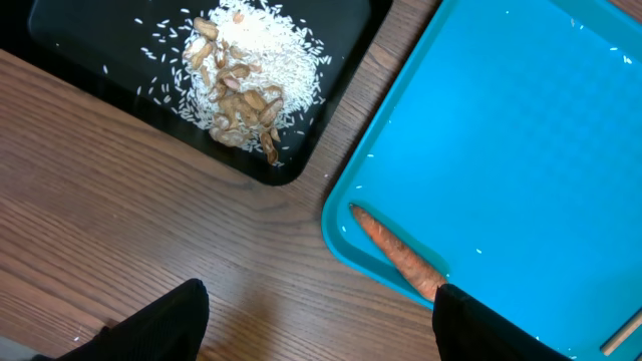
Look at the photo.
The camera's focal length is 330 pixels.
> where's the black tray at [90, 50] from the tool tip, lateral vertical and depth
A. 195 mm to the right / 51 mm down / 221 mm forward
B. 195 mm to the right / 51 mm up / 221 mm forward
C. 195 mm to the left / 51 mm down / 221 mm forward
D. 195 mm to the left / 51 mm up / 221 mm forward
D
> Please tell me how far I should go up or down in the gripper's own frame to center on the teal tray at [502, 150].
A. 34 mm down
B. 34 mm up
A
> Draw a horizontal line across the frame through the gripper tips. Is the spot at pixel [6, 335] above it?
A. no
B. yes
A
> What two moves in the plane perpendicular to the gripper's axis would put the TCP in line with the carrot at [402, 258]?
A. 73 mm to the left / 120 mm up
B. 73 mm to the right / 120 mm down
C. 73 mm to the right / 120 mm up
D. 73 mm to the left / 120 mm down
B
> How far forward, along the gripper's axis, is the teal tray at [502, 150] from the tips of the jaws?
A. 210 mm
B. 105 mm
A
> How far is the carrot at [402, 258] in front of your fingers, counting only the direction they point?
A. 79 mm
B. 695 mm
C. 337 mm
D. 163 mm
D
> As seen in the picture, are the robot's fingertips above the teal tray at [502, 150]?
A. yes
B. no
B
